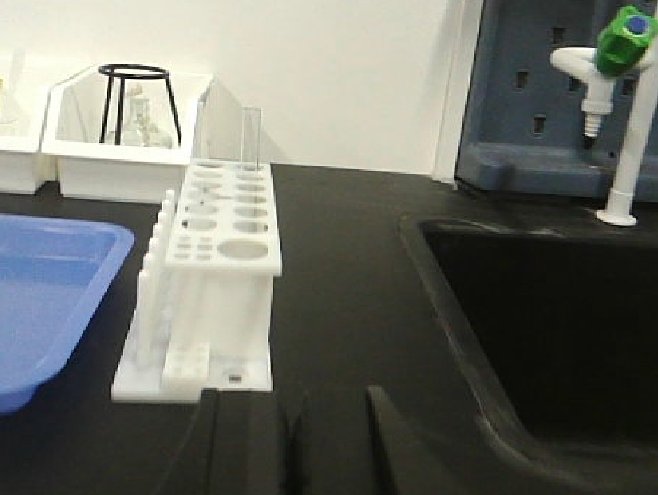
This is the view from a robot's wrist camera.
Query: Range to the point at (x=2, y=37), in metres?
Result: 0.914 m.
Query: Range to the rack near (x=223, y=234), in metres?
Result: 0.459 m.
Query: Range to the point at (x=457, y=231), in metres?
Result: 0.819 m.
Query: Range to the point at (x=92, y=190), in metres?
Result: 0.775 m.
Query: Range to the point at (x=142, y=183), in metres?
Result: 0.773 m.
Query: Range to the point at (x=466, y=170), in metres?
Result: 0.956 m.
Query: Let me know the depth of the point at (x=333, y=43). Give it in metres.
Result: 0.946 m.
